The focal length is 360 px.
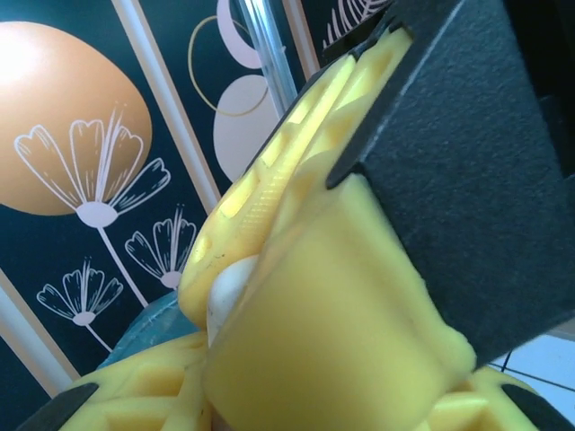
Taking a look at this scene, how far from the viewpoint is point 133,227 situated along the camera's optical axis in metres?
0.583

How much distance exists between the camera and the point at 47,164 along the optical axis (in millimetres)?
495

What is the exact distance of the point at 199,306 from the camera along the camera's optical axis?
7.3 centimetres

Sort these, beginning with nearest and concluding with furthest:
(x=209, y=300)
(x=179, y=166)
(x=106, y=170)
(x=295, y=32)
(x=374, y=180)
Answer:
(x=374, y=180) < (x=209, y=300) < (x=106, y=170) < (x=179, y=166) < (x=295, y=32)

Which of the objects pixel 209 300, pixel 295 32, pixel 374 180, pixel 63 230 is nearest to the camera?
pixel 374 180

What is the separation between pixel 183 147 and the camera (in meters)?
0.635

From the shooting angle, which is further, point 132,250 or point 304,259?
point 132,250

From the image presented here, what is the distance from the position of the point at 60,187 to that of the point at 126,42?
0.249 metres

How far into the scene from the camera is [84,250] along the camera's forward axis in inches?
21.01

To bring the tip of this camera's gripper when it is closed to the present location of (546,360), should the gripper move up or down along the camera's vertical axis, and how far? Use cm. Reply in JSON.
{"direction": "down", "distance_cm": 18.3}

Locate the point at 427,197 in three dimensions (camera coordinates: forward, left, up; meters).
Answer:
(0.045, -0.018, 0.003)

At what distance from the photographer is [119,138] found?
1.836 feet

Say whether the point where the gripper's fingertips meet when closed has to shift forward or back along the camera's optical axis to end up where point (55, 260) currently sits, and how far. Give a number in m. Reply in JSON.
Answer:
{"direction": "forward", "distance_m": 0.415}

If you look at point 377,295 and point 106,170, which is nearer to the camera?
point 377,295

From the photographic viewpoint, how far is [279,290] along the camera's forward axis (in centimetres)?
4.9

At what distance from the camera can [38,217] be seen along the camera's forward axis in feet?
1.615

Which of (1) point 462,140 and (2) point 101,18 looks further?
(2) point 101,18

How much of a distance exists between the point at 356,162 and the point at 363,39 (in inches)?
2.86

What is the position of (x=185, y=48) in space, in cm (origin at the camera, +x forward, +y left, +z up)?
(62.6, 17.8, 29.9)

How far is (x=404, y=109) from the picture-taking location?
43mm

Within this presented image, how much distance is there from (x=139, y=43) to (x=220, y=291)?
0.629 m

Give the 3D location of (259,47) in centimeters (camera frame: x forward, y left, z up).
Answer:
(72.6, 5.5, 35.0)

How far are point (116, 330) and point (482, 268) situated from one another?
630mm

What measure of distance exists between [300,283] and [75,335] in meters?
0.605

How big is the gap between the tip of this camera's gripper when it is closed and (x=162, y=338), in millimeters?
419

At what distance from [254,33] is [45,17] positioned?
36.6 centimetres

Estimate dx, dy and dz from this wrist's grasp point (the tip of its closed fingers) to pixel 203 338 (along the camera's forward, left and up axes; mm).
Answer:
(-14, 20, 7)
